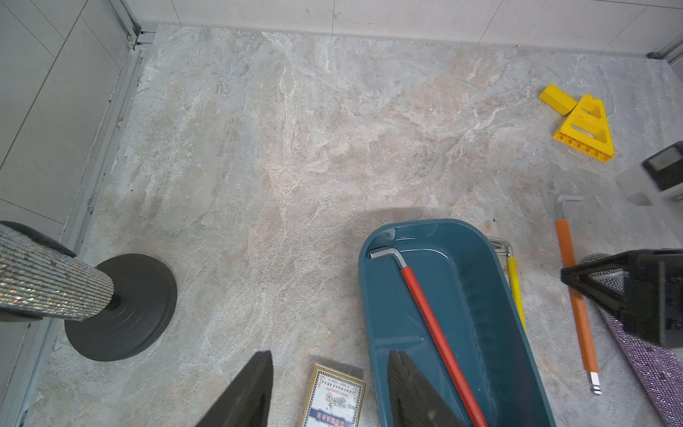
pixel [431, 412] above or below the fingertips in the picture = below
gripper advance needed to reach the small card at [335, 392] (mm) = 87
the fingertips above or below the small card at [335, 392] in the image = above
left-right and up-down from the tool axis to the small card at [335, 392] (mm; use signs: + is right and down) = (2, 177)
